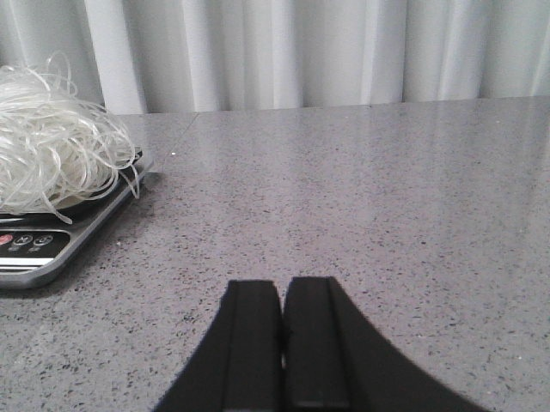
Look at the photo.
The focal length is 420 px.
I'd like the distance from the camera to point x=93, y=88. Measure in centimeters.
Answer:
72.5cm
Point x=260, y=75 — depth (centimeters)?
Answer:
70.8cm
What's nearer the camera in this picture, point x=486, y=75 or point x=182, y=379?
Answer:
point x=182, y=379
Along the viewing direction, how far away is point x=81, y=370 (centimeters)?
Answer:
21.8cm
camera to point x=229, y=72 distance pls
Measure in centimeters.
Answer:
69.9cm
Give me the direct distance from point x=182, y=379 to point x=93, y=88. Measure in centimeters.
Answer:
74.6cm
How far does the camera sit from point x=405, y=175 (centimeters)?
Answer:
42.1cm
